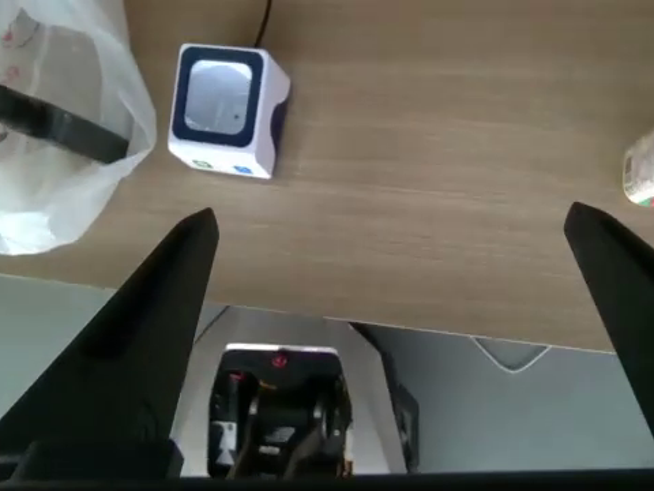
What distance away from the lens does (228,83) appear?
417mm

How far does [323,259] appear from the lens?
17.31 inches

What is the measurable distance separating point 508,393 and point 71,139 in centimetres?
105.6

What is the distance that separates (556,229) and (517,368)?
80.1cm

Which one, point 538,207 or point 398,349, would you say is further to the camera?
point 398,349

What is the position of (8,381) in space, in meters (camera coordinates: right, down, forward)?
(-0.937, 0.401, 1.371)

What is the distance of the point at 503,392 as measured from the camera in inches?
42.73

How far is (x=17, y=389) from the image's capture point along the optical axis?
1.361 meters

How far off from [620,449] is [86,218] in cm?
119.9

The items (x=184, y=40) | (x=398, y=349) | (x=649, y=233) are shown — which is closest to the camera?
(x=649, y=233)

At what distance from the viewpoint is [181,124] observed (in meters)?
0.425

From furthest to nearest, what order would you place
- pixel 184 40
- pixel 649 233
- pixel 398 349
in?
pixel 398 349 > pixel 184 40 > pixel 649 233

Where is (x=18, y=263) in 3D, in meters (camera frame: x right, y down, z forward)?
(-0.337, 0.020, 0.509)

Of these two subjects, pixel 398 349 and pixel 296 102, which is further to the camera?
pixel 398 349

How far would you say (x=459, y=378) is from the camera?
3.645 ft

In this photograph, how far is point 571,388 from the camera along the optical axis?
1.050 m

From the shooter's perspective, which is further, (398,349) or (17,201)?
(398,349)

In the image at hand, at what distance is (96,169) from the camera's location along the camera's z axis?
1.611ft

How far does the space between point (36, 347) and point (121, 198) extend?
114.3 centimetres

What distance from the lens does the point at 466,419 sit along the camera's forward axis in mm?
1097

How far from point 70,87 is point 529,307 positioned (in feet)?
1.778

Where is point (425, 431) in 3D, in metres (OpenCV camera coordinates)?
(0.252, 0.471, 1.115)

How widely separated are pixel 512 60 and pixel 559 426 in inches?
37.66
